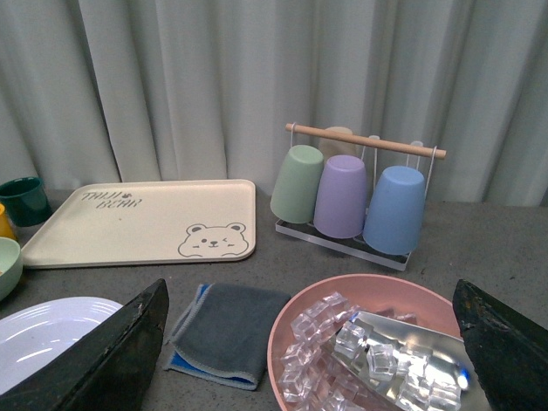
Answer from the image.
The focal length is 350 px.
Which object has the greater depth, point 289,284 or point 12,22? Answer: Point 12,22
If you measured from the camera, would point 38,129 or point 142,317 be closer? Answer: Point 142,317
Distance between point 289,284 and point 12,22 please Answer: 635 millimeters
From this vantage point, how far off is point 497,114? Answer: 640 millimeters
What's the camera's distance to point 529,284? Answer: 509 millimeters
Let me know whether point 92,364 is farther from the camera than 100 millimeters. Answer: No
